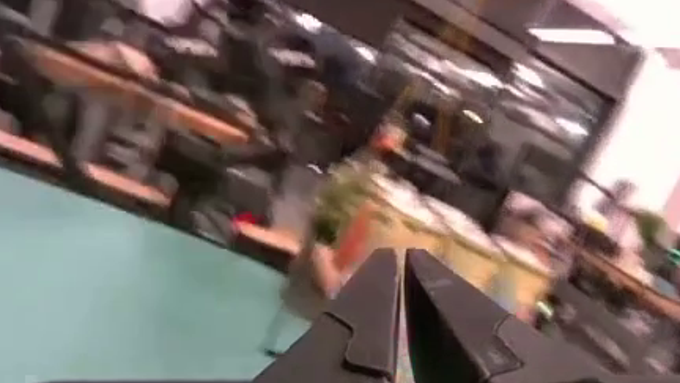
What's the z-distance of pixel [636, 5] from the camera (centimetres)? Close to 375.2 centimetres.
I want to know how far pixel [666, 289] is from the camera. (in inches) Approximately 129.0 inches.
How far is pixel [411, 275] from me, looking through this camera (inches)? I'd say 3.6 inches.
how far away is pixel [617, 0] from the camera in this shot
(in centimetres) It's 375.1 centimetres away.
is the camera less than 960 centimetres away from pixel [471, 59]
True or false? true
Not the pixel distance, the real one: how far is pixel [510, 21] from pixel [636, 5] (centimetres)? Roughly 93.1 centimetres.
